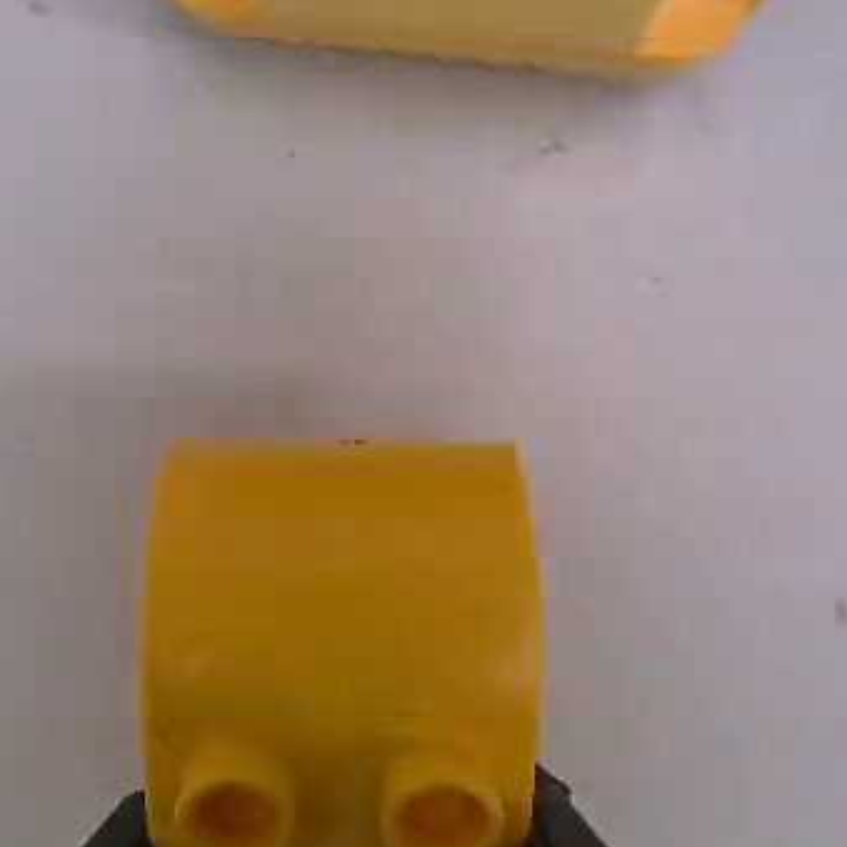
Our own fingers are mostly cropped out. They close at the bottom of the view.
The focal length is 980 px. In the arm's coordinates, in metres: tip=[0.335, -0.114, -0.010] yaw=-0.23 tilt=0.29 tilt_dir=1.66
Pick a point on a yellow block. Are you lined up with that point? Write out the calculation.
Yellow block: pixel (346, 625)
Where the gripper would land: (341, 840)
Offset right in the picture ~ 0.002 m
Offset up in the picture ~ 0.027 m
Picture right, in the arm's axes = (cos(yaw), sin(yaw)) = (cos(-0.23), sin(-0.23)) = (0.974, -0.228)
Picture up, in the arm's axes = (-sin(yaw), cos(yaw)) = (0.228, 0.974)
Move = offset right * picture right + offset up * picture up = 0.002 * (0.974, -0.228) + 0.027 * (0.228, 0.974) = (0.008, 0.026) m
Goal = tip + move = (0.335, -0.114) + (0.008, 0.026) = (0.343, -0.088) m
Length of the move = sqrt(0.008**2 + 0.026**2) = 0.027 m
Lined up (within 0.02 m)? 0.027 >= 0.02, so no
